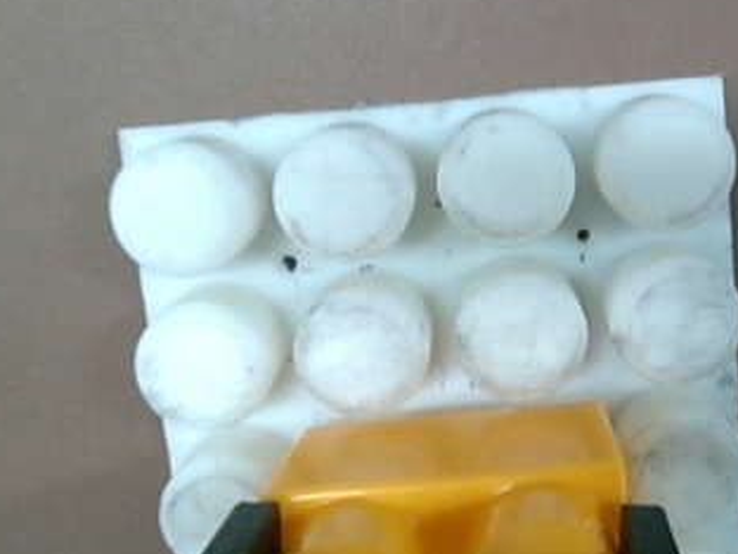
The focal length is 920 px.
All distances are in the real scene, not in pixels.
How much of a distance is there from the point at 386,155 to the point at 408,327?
3.6 cm

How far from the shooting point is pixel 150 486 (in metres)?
0.226

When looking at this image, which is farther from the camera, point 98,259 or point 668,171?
point 98,259

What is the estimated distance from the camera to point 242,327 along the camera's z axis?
196mm

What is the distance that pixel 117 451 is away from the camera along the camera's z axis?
0.735 feet

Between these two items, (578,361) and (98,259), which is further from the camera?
(98,259)

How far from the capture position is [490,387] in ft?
0.625

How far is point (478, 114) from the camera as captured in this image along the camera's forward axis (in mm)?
186

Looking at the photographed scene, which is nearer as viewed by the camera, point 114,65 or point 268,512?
point 268,512

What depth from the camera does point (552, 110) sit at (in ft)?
0.620

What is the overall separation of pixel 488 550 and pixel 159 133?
0.369 ft

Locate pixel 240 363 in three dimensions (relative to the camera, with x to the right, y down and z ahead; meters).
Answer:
(-0.026, 0.017, 0.196)

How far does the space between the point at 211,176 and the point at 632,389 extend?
9.9 cm

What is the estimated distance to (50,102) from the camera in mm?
206

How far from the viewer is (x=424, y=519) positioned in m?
0.161

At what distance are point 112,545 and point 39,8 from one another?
4.83 inches

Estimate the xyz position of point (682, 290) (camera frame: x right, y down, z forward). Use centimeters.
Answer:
(6.4, 0.3, 18.3)
